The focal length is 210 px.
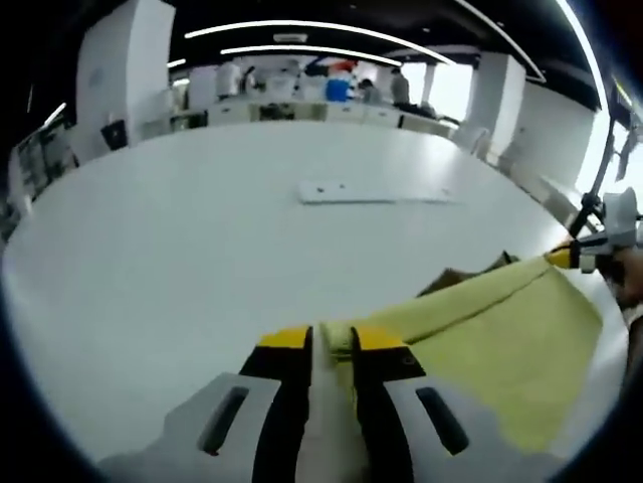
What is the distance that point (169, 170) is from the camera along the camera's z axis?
31.9 centimetres

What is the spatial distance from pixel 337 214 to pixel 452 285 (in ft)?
0.473

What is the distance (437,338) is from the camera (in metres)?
0.124

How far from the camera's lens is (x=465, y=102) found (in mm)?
3306

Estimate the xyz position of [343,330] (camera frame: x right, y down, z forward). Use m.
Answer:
(0.008, 0.056, 0.119)

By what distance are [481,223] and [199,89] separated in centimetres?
224.6

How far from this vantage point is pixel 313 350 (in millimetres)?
119

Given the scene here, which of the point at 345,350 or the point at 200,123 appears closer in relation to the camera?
the point at 345,350

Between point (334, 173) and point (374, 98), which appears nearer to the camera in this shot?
point (334, 173)

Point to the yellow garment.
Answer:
[502,347]

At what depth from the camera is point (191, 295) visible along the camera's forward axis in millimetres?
138

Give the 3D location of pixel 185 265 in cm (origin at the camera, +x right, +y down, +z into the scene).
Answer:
(-13.0, 2.6, 15.9)

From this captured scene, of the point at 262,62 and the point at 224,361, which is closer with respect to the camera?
the point at 224,361

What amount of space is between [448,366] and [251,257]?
7.00 inches

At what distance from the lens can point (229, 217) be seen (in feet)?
0.719

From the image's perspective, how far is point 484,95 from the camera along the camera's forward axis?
99.87 inches

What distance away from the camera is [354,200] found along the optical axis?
268mm

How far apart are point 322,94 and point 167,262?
87.42 inches
